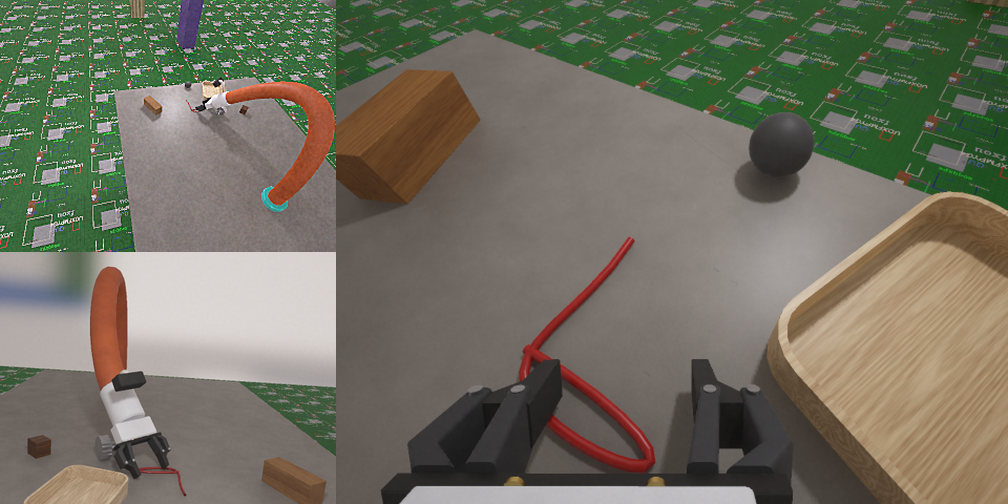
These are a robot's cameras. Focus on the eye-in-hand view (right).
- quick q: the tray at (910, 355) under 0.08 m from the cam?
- no
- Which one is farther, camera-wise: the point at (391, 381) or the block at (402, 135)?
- Farther: the block at (402, 135)
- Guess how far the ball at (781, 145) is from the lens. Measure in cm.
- 19 cm, roughly.
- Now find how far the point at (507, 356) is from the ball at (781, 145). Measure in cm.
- roughly 19 cm
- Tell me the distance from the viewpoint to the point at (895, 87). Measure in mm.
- 1443 mm.
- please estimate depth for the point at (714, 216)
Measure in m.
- Somewhere near 0.21 m.
